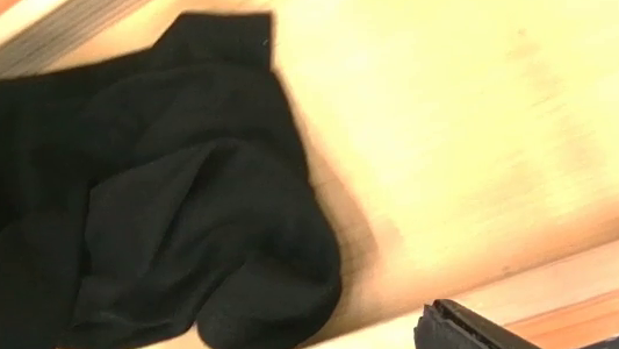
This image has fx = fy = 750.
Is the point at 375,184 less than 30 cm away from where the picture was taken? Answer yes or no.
no

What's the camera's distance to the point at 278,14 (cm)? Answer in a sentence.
The range from the camera to the point at 278,14 is 38.7 cm.

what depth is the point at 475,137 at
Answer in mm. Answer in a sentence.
From the viewpoint of this photo, the point at 475,137 is 350 mm away.

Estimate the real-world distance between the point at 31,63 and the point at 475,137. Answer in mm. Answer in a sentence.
Between the point at 31,63 and the point at 475,137, the distance is 251 mm.

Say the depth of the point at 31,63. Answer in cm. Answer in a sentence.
The point at 31,63 has a depth from the camera of 42.5 cm.

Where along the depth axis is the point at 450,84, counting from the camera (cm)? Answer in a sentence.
The depth of the point at 450,84 is 35.6 cm.

